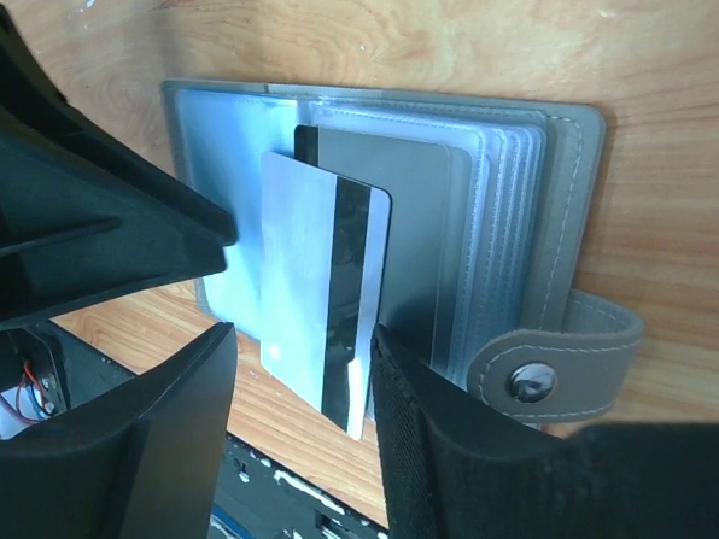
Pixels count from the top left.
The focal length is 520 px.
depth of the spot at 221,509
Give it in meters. About 0.299 m
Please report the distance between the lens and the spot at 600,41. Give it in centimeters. About 11.0 cm
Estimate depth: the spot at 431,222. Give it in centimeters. About 12.8 cm
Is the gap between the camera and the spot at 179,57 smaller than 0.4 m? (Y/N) Y
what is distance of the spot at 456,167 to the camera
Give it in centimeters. About 11.9 cm
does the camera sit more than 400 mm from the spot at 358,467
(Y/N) N
